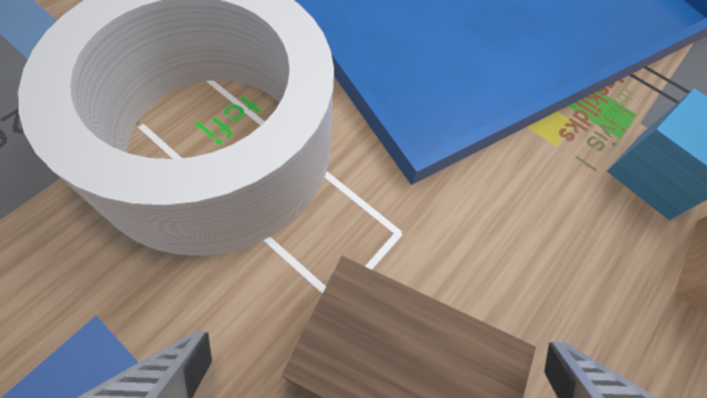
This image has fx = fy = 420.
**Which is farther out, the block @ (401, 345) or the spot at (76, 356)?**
I'd go with the spot at (76, 356).

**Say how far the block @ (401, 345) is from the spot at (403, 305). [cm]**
About 1.2 cm, straight-line.

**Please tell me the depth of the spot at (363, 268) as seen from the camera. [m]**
Roughly 0.142 m from the viewpoint.

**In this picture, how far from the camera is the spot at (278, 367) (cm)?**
I'd say 15.6 cm.

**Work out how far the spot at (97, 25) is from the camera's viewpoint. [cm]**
Its depth is about 16.0 cm.

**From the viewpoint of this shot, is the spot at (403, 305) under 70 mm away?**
no

